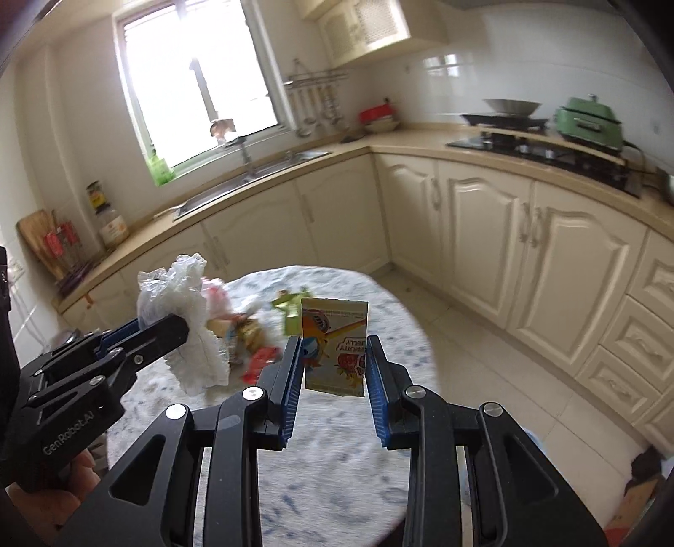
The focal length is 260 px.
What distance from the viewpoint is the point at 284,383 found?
86 mm

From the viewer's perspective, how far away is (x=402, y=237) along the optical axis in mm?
1371

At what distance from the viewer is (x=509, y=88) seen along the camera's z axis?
813 millimetres

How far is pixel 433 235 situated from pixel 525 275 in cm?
48.4

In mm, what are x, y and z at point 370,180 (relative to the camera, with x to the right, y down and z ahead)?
(204, -497, 1276)

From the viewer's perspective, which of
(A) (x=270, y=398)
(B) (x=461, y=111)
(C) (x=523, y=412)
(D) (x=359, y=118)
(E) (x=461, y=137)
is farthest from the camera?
(D) (x=359, y=118)

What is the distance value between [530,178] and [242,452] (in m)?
0.892

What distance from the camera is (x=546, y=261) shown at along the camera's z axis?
656 mm

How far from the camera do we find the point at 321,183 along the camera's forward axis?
1154mm

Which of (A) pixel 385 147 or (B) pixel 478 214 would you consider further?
(A) pixel 385 147

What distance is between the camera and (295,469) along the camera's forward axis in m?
0.227

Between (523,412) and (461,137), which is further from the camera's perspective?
(461,137)

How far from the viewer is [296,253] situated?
1249mm

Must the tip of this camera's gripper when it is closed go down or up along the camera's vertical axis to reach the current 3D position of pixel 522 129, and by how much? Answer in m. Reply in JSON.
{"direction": "up", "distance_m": 0.541}

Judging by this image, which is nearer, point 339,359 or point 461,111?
point 339,359

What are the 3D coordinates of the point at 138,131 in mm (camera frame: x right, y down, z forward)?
(-1140, -857, 1040)

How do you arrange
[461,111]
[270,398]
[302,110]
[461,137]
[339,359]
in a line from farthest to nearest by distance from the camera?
[302,110] > [461,111] > [461,137] > [339,359] > [270,398]

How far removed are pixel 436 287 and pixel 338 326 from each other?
133.8cm

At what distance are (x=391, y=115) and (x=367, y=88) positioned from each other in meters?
0.296

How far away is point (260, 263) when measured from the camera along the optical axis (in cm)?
117.9

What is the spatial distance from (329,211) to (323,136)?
764 mm

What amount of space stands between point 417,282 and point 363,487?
1.368 meters

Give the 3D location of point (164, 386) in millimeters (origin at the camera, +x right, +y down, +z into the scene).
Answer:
(-295, 194, 361)

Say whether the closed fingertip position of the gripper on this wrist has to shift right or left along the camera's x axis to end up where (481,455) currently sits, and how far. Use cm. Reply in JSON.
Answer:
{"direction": "right", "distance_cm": 4.3}

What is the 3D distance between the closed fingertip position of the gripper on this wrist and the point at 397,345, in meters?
0.231

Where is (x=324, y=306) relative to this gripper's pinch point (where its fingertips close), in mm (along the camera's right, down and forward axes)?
(-4, -24, -18)

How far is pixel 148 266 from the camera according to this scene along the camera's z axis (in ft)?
2.997
